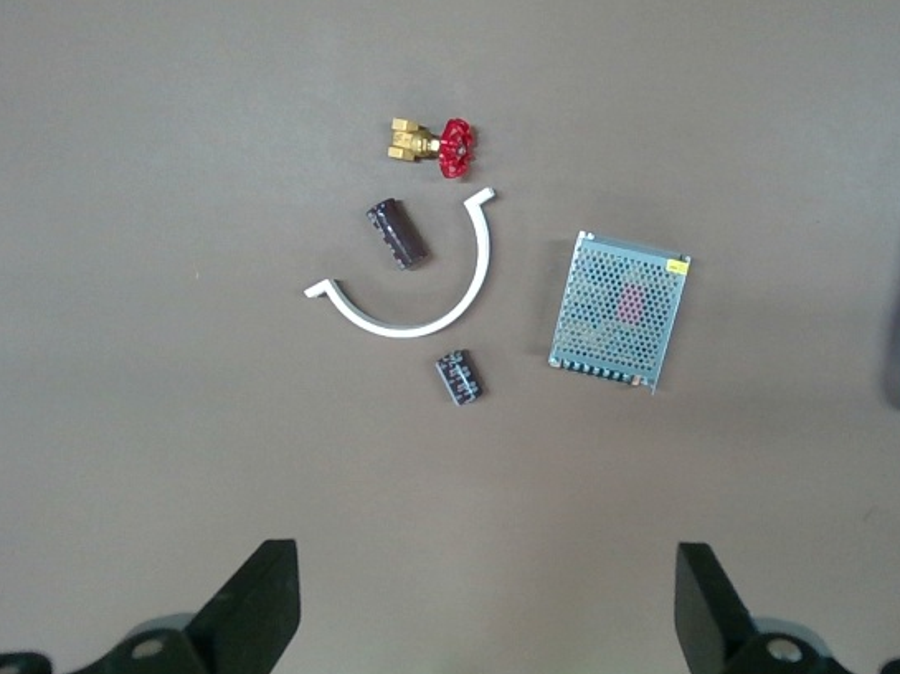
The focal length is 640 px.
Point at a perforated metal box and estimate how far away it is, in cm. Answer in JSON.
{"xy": [623, 294], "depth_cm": 56.9}
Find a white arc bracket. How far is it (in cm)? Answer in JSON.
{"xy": [329, 288], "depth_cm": 59.4}
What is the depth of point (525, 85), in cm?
57.5
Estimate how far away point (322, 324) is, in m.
0.624
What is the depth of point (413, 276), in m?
0.612
